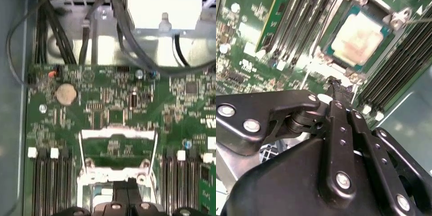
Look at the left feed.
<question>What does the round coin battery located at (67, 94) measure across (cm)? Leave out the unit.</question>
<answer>2.1</answer>
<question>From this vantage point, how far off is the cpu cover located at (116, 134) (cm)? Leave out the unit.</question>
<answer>21.7</answer>
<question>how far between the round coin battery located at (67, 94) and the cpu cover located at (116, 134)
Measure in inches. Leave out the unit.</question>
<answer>2.4</answer>
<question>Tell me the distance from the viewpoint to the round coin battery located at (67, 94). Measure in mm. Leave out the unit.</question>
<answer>220</answer>
